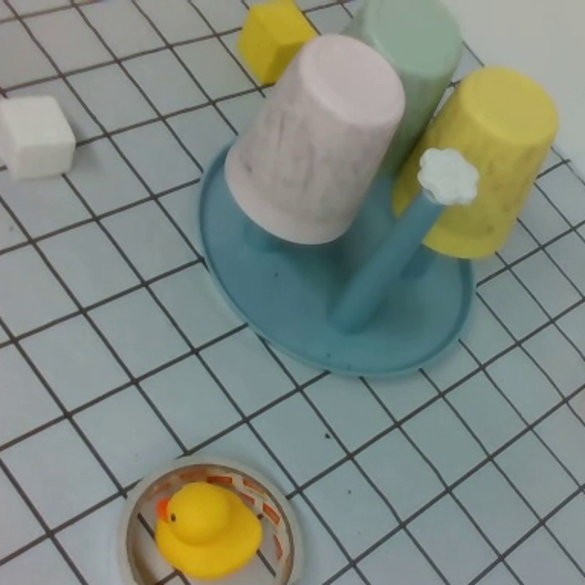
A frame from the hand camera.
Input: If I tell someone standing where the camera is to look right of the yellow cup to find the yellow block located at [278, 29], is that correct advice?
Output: No.
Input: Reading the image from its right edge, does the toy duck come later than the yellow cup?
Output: Yes.
